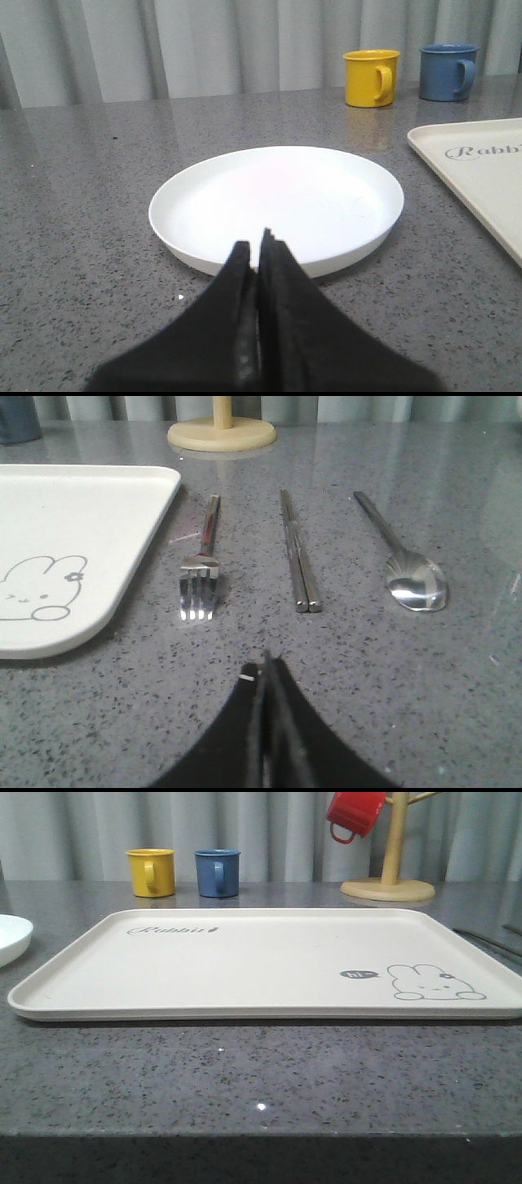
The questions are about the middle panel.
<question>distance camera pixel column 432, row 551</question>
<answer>0.291m</answer>
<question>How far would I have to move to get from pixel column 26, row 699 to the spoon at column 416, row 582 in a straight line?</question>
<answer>0.218m</answer>
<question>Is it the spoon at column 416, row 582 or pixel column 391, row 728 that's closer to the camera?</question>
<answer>pixel column 391, row 728</answer>
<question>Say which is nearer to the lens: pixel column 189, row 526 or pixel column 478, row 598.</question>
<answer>pixel column 478, row 598</answer>
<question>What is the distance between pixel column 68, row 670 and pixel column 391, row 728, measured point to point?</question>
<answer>0.149m</answer>
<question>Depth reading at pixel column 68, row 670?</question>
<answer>0.194m</answer>
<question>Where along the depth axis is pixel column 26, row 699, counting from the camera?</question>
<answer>0.180m</answer>
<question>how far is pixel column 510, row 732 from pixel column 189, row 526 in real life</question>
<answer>0.251m</answer>
